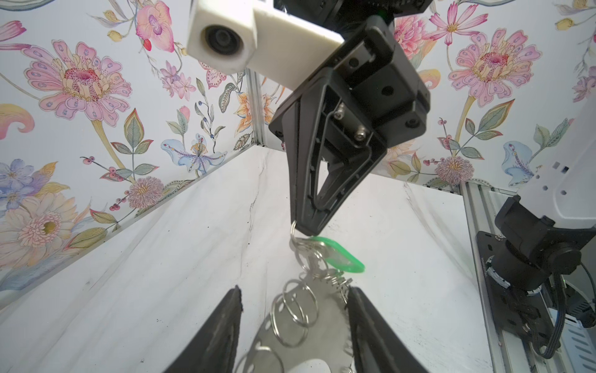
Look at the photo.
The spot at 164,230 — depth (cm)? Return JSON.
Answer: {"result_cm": 49}
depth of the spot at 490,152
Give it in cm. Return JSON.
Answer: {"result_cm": 55}
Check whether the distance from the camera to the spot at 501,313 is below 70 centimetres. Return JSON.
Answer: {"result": true}
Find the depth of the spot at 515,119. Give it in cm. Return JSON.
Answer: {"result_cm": 50}
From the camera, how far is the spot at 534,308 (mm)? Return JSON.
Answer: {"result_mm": 320}
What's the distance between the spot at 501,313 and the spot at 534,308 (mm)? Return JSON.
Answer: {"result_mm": 49}
